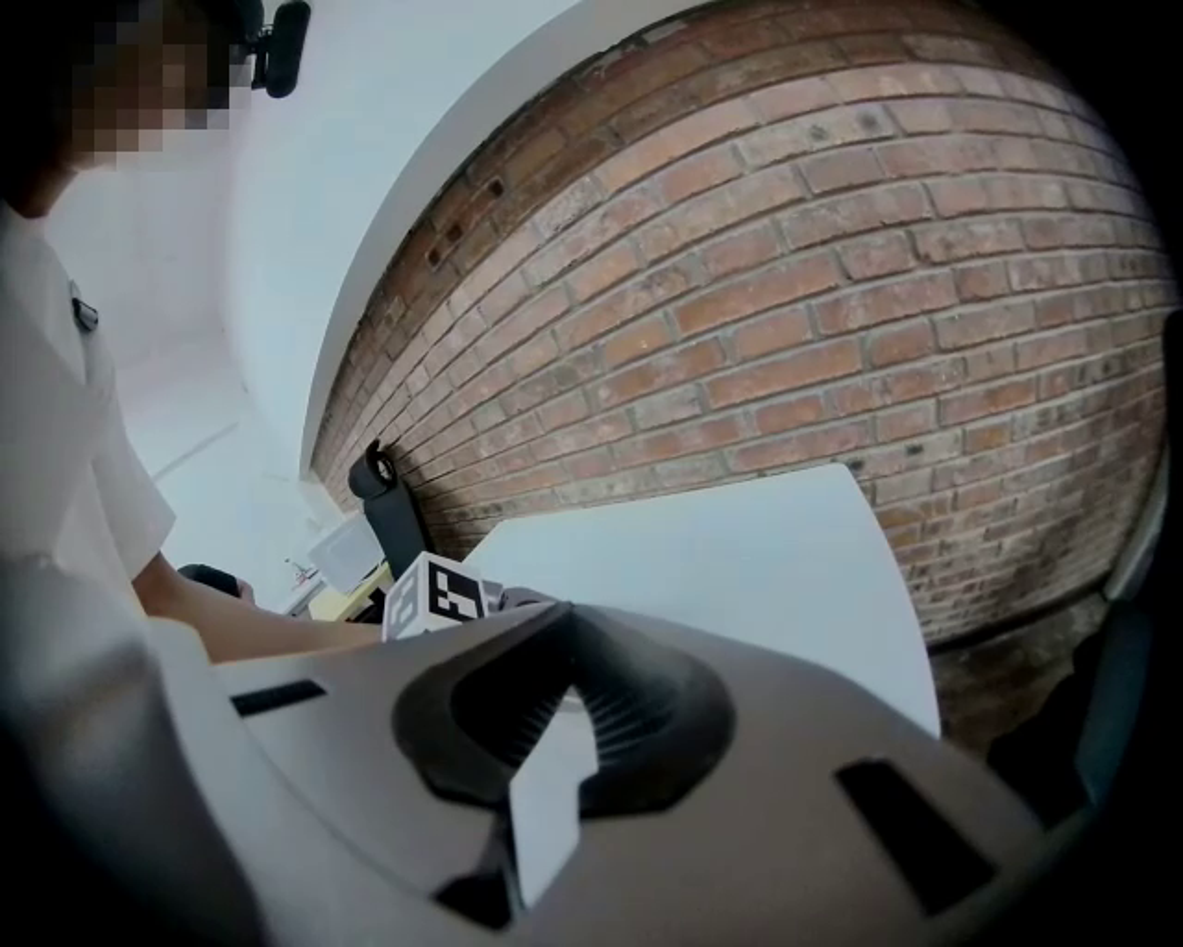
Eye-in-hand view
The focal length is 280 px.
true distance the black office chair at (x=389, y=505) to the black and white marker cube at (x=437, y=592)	828 millimeters
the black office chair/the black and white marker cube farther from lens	The black office chair
